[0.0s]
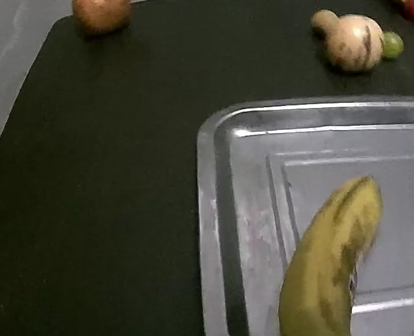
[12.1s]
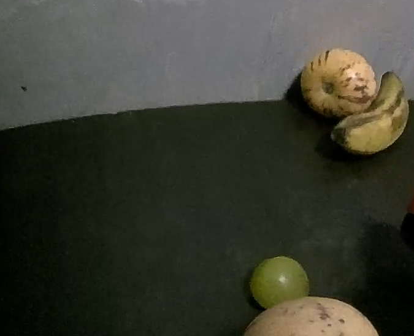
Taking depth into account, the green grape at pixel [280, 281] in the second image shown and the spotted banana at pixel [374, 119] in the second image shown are 16.0 cm apart.
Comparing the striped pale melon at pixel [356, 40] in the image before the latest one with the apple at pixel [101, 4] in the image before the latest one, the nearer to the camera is the striped pale melon.
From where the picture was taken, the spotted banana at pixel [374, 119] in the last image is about 31.2 cm away.
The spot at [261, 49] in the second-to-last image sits 46.4 cm from the camera.
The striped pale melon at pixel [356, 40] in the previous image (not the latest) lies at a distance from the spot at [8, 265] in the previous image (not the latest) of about 32.9 cm.
